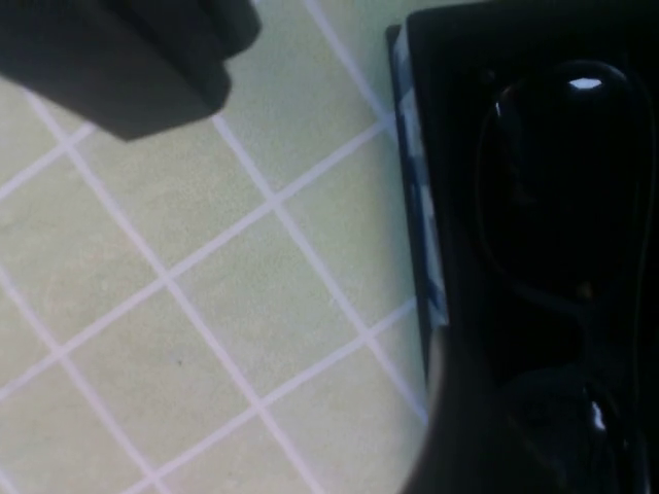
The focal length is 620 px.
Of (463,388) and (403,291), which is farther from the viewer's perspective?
(403,291)

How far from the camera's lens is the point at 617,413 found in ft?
0.466

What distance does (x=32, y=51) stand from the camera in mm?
65

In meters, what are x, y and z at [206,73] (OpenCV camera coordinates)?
(-0.013, -0.020, 0.069)

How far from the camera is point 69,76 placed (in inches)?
2.65

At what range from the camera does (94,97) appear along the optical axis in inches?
2.75

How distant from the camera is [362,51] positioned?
17.0 centimetres

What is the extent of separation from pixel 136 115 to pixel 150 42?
0.012 meters

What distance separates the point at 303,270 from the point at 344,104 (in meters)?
0.048

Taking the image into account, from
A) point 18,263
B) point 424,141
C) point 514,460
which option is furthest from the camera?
point 18,263

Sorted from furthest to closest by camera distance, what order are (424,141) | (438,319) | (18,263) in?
(18,263) → (438,319) → (424,141)

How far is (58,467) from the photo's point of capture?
190 mm

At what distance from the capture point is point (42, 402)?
0.187 metres

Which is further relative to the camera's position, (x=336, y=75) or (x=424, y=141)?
(x=336, y=75)

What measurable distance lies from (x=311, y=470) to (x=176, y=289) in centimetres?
6.7

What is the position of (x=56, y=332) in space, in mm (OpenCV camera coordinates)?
(-79, 21, 184)

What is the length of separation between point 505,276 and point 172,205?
0.094 meters

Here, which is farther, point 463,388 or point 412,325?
point 412,325

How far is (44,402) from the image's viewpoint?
0.187m

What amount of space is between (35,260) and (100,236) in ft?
0.067

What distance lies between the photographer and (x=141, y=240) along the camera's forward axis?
0.179 m

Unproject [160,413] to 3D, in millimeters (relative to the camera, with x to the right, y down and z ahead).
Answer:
(-50, 45, 186)

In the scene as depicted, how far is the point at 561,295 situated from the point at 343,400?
0.072m
